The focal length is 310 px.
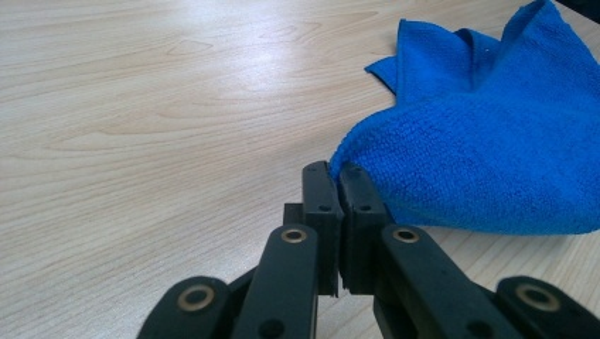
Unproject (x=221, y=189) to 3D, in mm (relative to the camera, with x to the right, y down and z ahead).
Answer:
(-39, 10, 150)

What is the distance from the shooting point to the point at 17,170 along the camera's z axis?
0.137m

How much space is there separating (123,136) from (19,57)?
0.087 metres

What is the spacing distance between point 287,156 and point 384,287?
107 mm

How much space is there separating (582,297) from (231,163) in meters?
0.193

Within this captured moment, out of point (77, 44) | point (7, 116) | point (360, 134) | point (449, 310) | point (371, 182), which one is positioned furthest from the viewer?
point (77, 44)

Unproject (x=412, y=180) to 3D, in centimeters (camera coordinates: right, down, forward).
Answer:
(4.5, 0.4, 12.4)

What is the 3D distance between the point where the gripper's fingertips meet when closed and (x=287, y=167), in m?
0.056

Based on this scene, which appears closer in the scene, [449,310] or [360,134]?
[449,310]

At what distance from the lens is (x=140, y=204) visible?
138 millimetres

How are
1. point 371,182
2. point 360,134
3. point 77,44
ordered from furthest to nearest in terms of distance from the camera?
point 77,44, point 360,134, point 371,182

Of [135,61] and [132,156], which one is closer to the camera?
[132,156]

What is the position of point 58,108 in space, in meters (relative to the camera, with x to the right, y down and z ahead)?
(-0.127, -0.032, 0.160)

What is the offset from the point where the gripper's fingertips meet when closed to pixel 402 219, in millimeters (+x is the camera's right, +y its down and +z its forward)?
(39, 16, 32)

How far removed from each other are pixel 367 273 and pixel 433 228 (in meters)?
0.099

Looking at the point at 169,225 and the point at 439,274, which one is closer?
the point at 439,274

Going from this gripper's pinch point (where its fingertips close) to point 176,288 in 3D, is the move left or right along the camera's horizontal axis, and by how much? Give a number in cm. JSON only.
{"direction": "left", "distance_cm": 3.4}

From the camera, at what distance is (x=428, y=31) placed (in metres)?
0.261

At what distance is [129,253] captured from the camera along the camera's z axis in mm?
125

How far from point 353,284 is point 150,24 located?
0.225 metres

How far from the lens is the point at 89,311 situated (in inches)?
4.37

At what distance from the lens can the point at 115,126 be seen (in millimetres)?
160

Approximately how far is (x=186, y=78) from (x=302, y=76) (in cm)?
7.7

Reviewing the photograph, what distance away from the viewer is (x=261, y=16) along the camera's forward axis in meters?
0.251

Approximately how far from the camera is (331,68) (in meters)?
0.228

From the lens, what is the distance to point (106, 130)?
6.21 inches

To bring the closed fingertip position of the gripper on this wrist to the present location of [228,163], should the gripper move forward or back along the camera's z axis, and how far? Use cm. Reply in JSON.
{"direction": "forward", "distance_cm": 4.7}
